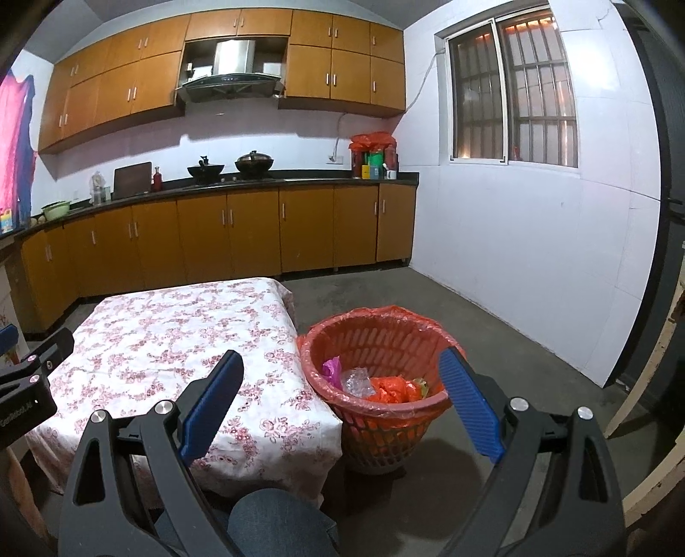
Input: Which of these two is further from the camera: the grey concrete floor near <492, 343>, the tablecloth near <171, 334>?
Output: The grey concrete floor
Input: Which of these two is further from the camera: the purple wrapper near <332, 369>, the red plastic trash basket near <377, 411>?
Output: The purple wrapper
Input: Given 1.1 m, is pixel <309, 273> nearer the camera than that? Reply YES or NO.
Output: NO
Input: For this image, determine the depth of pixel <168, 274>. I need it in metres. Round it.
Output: 1.65 m
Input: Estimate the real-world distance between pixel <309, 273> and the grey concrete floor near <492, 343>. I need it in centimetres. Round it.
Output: 149 cm
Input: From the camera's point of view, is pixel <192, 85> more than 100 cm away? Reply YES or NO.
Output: YES
